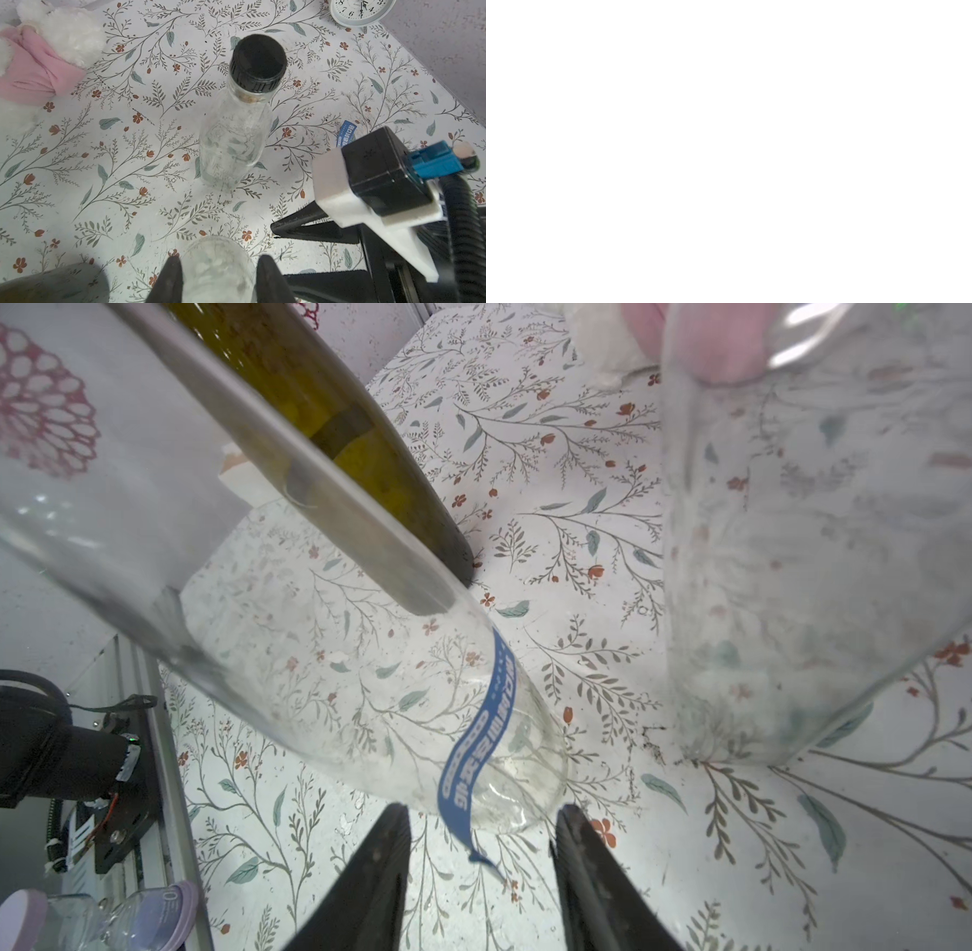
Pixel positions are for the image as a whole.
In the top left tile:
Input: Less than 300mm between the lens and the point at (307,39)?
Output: No.
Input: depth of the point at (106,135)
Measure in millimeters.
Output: Around 354mm.
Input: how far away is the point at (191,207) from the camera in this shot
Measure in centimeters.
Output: Around 35cm.
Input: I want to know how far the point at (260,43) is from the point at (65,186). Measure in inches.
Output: Around 14in.
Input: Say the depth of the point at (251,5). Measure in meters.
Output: Around 0.44m.
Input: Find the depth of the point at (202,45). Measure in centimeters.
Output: Around 41cm.
